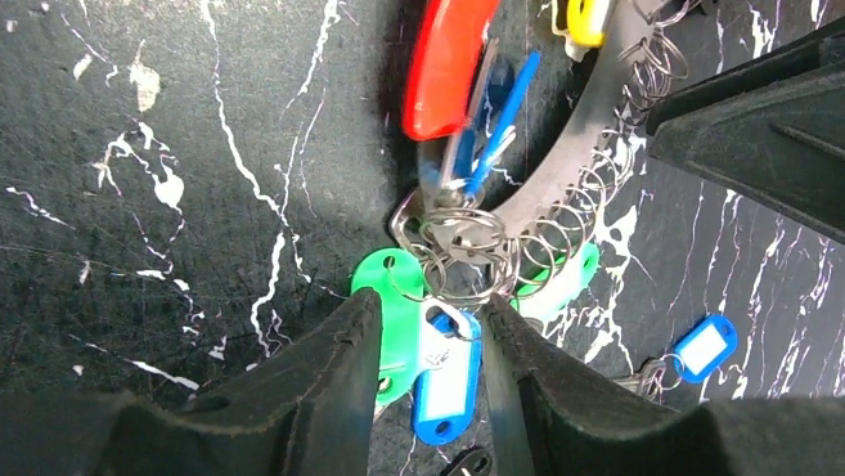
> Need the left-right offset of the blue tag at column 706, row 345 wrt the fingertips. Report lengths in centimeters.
Right by 14.4 cm.
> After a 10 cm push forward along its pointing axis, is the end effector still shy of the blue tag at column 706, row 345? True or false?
False.
